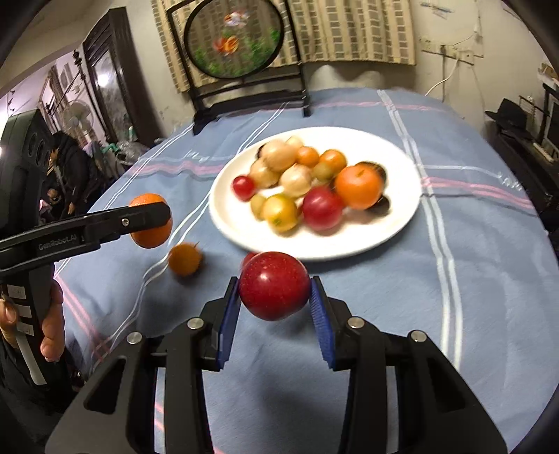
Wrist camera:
> hey which is further back, the dark red fruit at pixel <274, 286> or the small orange fruit at pixel <184, 259>
Probably the small orange fruit.
> So which is further, the surface at <304, 292> or the surface at <218, 116>?
It would be the surface at <218, 116>.
> Between the white plate at pixel <401, 223> and the dark red fruit at pixel <274, 286>, how far is it?
Estimated: 13.2 cm.
